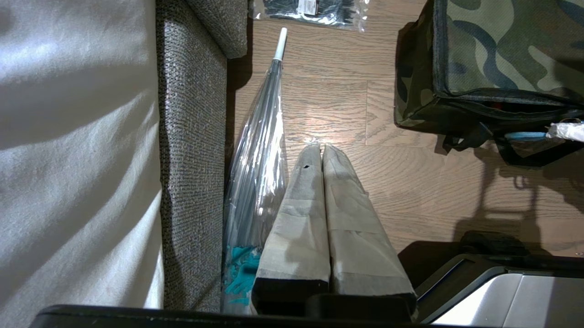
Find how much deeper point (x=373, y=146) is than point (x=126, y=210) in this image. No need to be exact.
About 0.38 m
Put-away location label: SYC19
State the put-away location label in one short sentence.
The put-away location label is SYC19.
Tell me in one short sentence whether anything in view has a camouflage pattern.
Yes, there is a camouflage-patterned bag on the right.
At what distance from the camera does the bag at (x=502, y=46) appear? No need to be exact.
About 0.41 m
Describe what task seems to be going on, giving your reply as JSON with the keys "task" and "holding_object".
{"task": "The gripper seems to be over the floor among scattered items, perhaps to pick something up or tidy, though the exact task isn't clear.", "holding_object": false}
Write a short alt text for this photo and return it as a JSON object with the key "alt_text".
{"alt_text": "View from above of a two-fingered gripper over a wooden floor, beside grey upholstered furniture and several items on the floor."}
